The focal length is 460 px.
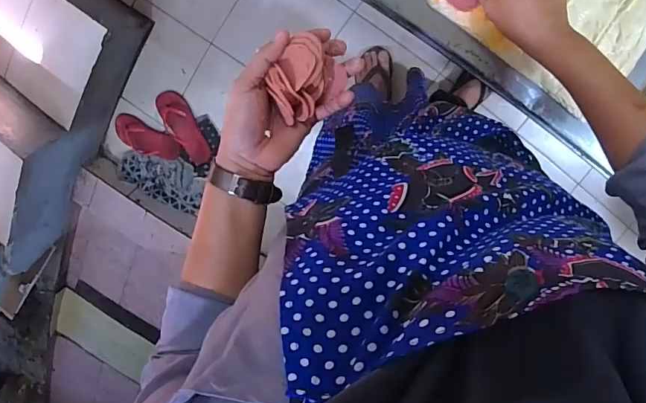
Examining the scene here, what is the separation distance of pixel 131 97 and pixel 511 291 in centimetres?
140.9

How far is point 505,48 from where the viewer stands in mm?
462

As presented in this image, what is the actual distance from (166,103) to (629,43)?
122.5 cm

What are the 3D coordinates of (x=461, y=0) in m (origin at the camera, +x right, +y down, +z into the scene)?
(0.137, -0.214, 0.434)

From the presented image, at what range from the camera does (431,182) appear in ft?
1.044

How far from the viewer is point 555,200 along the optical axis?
0.317 meters

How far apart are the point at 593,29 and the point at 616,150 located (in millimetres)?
196

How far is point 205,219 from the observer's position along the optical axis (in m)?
0.394

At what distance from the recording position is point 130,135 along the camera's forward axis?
4.555 ft

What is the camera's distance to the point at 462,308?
18.3 centimetres

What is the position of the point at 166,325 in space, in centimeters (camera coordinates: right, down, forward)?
(-15.0, 11.2, 39.7)

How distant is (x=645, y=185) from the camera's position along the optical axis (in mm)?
305

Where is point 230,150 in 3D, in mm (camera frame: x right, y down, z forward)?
(-82, -44, 392)

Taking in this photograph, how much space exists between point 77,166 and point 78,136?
152 millimetres

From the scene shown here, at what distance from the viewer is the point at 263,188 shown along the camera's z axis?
1.305 ft

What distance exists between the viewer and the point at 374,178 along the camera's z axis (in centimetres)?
33.2
